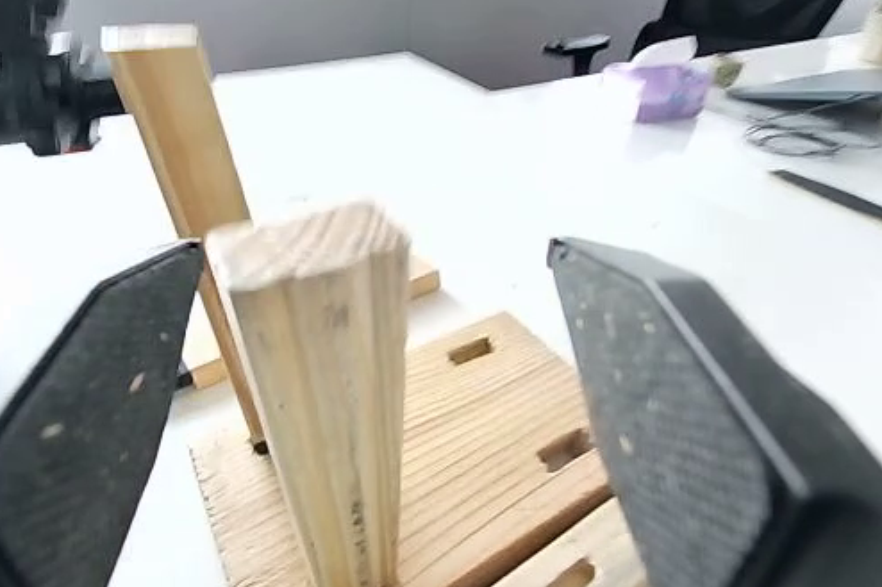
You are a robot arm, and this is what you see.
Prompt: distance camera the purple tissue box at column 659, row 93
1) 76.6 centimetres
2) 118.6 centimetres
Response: 1)

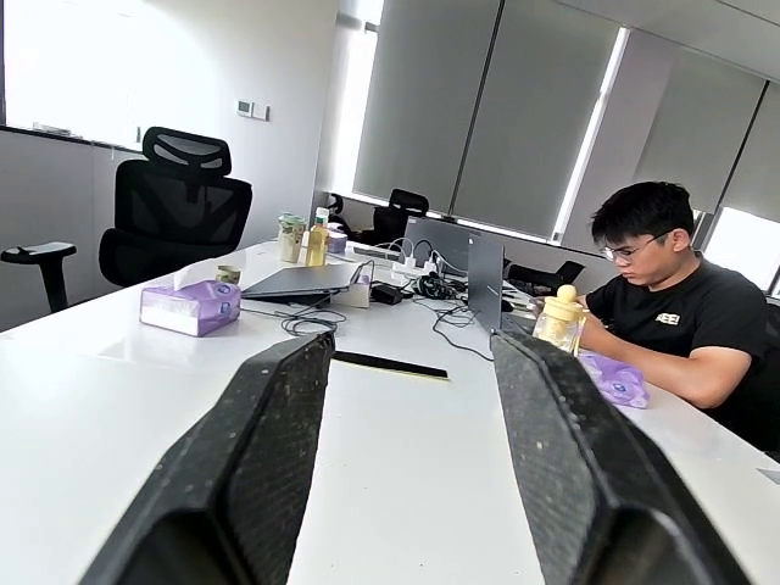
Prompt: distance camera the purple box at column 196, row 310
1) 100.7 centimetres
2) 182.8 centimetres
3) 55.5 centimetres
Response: 3)

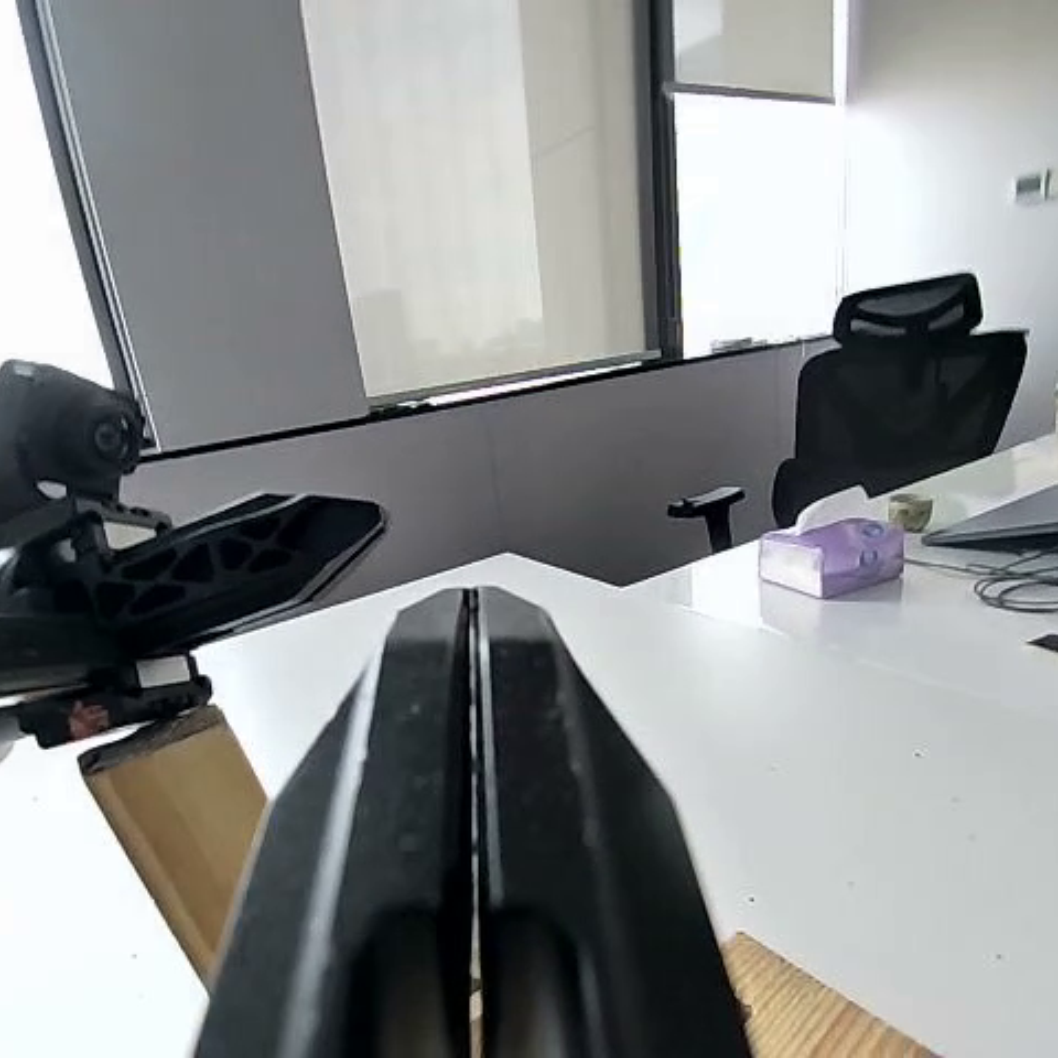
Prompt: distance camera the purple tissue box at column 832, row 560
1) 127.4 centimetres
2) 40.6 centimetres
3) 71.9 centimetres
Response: 3)

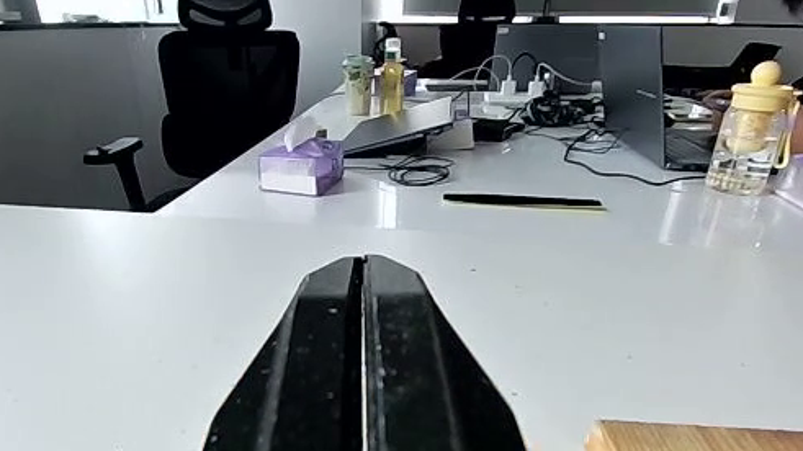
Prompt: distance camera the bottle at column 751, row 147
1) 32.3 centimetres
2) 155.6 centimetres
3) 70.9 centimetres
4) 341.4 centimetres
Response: 3)

